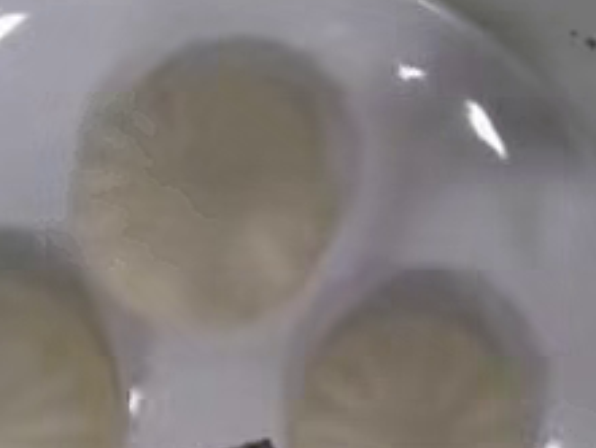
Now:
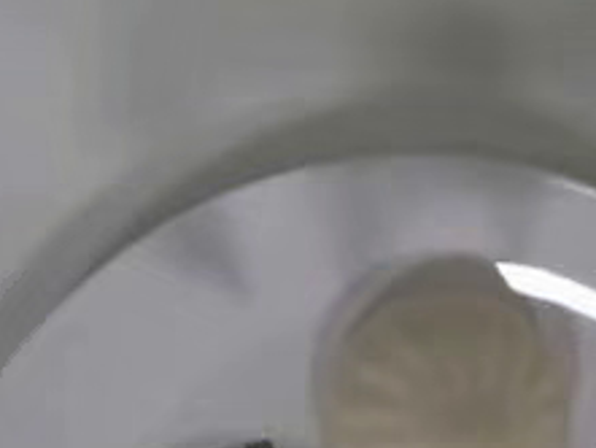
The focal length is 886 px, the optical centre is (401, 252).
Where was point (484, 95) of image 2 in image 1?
out of view
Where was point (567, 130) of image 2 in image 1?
out of view
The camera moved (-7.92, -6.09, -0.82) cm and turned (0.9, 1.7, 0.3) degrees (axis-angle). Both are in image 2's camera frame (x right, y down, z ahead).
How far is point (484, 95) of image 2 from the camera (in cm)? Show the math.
In image 1: out of view, so can't triangulate
Estimated depth ~ 29.7 cm
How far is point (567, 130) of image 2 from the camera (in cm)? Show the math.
In image 1: out of view, so can't triangulate
Estimated depth ~ 30.1 cm
